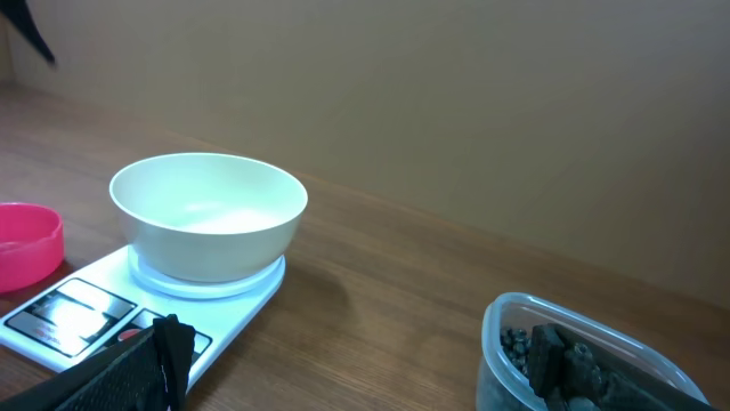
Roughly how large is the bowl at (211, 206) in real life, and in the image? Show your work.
Physical span ≈ 13.4 cm
Edge pixels: (120, 217), (300, 217)
Span in the image = 300 − 120 = 180 px
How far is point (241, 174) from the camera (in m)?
0.409
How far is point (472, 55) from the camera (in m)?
0.529
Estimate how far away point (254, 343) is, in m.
0.318
